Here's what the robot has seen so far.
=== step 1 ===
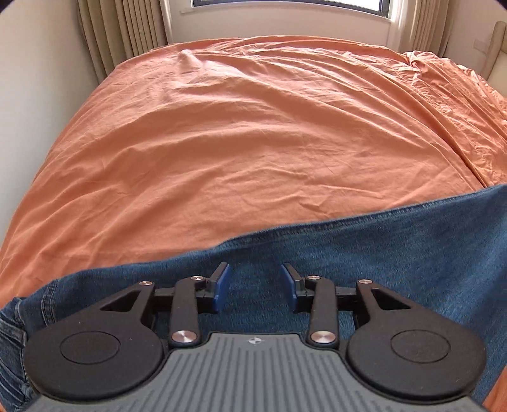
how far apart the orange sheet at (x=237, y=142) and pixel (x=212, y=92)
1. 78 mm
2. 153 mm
2

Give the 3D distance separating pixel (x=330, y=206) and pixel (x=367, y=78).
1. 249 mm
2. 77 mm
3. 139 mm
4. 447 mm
4

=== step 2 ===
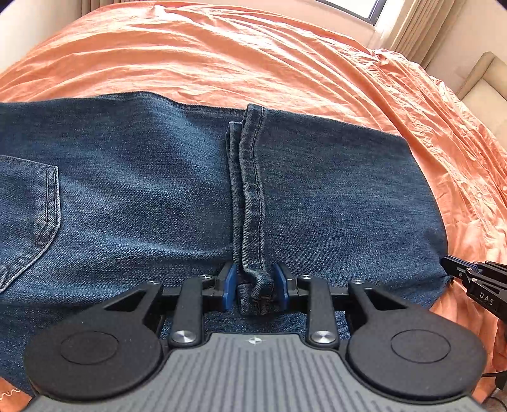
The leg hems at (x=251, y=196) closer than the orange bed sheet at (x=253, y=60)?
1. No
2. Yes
2

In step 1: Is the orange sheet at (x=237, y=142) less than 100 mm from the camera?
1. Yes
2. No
2

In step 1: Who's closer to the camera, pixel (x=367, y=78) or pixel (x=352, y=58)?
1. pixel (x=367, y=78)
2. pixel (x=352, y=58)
1

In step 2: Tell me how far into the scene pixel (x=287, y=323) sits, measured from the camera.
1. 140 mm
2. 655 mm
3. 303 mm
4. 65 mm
1

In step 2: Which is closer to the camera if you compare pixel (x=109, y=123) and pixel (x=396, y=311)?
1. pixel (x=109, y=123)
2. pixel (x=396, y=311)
2

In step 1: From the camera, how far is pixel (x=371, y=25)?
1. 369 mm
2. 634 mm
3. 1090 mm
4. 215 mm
3

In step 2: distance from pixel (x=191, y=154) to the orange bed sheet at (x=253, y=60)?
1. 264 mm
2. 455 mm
1

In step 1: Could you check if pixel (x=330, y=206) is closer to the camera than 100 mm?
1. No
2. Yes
1

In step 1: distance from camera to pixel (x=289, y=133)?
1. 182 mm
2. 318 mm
2

